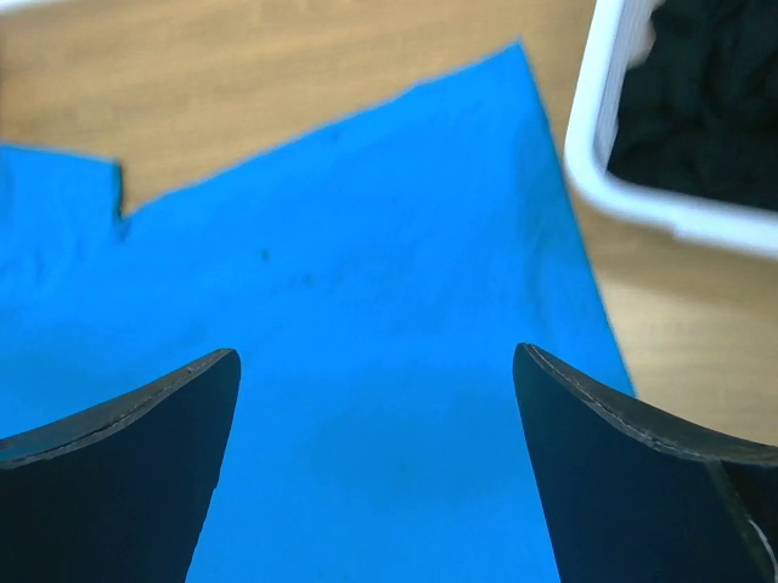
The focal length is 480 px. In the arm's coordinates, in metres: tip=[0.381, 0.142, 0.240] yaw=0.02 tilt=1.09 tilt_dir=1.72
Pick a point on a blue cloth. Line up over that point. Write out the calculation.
Blue cloth: at (377, 260)
Spot straight below the gripper: (459, 375)
Gap right in the picture ≈ -0.060 m
Gap up in the picture ≈ 0.090 m
Picture right, in the arm's axes = (cos(yaw), sin(yaw)) = (cos(0.02), sin(0.02)) = (1.000, 0.020)
Picture up, in the arm's axes = (-sin(yaw), cos(yaw)) = (-0.020, 1.000)
Move = gap right · picture right + gap up · picture up = -0.060 · (1.000, 0.020) + 0.090 · (-0.020, 1.000) = (-0.062, 0.089) m
Goal = tip + move = (0.381, 0.142) + (-0.062, 0.089) = (0.319, 0.231) m
Distance to move = √((-0.062)² + 0.089²) = 0.108 m
Lined up already (within 0.02 m)? 0.108 ≥ 0.02, so no
